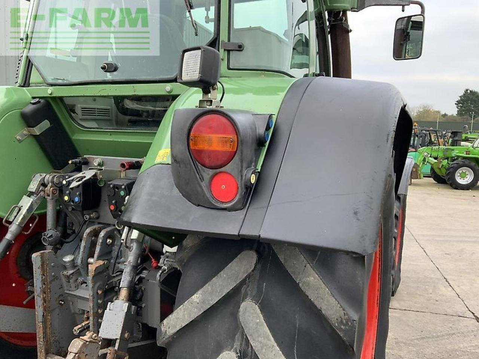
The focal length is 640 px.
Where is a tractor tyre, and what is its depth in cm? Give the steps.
Position in the image: (398, 239)
Opposite edges: (393, 295), (401, 195)
Size in pixels = sqrt((401 - 393)^2 + (295 - 195)^2) = 100 px
Physical size ≈ 65.6 cm
Distance from the camera = focal length * physical size / size in pixels = 640 * 65.6 / 100 = 419.8 cm
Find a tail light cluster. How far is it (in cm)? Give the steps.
Position in the image: (217, 155)
Opposite edges: (198, 204), (233, 110)
Size in pixels = sqrt((233 - 198)^2 + (204 - 110)^2) = 100 px
Physical size ≈ 28.9 cm
Distance from the camera = focal length * physical size / size in pixels = 640 * 28.9 / 100 = 185.0 cm
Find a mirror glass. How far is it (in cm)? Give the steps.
Position in the image: (408, 37)
Opposite edges: (403, 59), (413, 15)
Size in pixels = sqrt((413 - 403)^2 + (59 - 15)^2) = 45 px
Physical size ≈ 24.5 cm
Distance from the camera = focal length * physical size / size in pixels = 640 * 24.5 / 45 = 348.4 cm
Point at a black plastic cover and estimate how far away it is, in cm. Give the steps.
Position in the image: (299, 172)
Opposite edges: (122, 223), (410, 120)
Size in pixels = sqrt((410 - 122)^2 + (223 - 120)^2) = 306 px
Physical size ≈ 89.0 cm
Distance from the camera = focal length * physical size / size in pixels = 640 * 89.0 / 306 = 186.1 cm
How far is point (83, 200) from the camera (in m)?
2.586
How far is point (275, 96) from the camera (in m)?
2.055
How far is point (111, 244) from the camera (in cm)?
252.3
